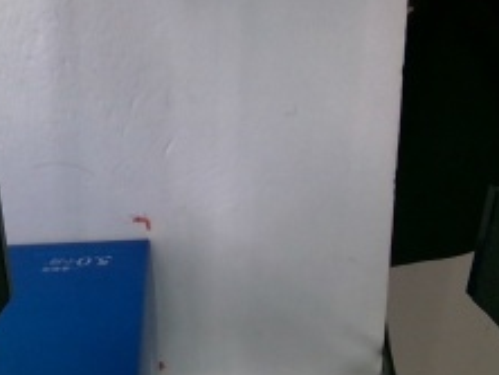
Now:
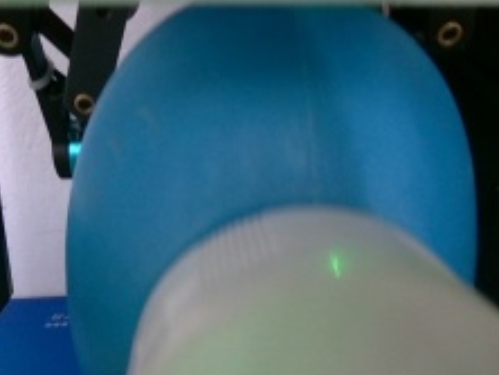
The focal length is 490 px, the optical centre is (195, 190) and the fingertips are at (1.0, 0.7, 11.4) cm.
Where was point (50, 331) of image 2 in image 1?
[48, 275]
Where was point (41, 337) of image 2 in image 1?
[39, 283]
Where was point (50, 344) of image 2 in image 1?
[50, 291]
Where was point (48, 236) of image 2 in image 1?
[47, 170]
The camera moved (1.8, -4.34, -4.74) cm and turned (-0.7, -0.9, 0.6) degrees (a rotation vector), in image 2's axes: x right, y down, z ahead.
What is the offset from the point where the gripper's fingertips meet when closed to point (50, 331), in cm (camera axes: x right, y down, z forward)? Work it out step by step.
Match in image 1: (48, 275)
Lens distortion: small
Corrected for the turn = (48, 275) rotated by (0.7, 0.9, -0.6) degrees = (58, 270)
Disparity in y = 270 - 331 = -61 px
Pixels from centre = 270 - 190 = 80 px
Depth = (focal length * move down - pixels from centre * move ahead) / disparity = (490 * (-4.34) - 80 * (-4.74)) / (-61) = (-2126.6 - (-379.2)) / (-61) = -1747.4 / (-61) = 28.6 cm
Right of the camera = (x - centre x) * depth / focal length = (50 - 195) * 28.6 / 490 = -8.5 cm
Down from the camera = (y - centre y) * depth / focal length = (331 - 190) * 28.6 / 490 = 8.2 cm
From the fingertips = (right, down, depth) - fingertips = (-8.5, 8.2, 28.6) - (1.0, 0.7, 11.4) = (-9.5, 7.5, 17.2) cm
Is that point where the fingertips would close? no
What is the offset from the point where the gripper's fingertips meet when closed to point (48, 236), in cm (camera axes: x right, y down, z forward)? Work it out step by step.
Match in image 1: (47, 170)
Lens distortion: small
Corrected for the turn = (47, 170) rotated by (0.7, 0.9, -0.6) degrees = (55, 166)
Disparity in y = 166 - 236 = -70 px
Pixels from centre = 166 - 190 = -24 px
Depth = (focal length * move down - pixels from centre * move ahead) / disparity = (490 * (-4.34) - (-24) * (-4.74)) / (-70) = (-2126.6 - 113.76) / (-70) = -2240.36 / (-70) = 32.0 cm
Right of the camera = (x - centre x) * depth / focal length = (48 - 195) * 32.0 / 490 = -9.6 cm
Down from the camera = (y - centre y) * depth / focal length = (236 - 190) * 32.0 / 490 = 3.0 cm
From the fingertips = (right, down, depth) - fingertips = (-9.6, 3.0, 32.0) - (1.0, 0.7, 11.4) = (-10.6, 2.3, 20.6) cm
Is that point where the fingertips would close? no
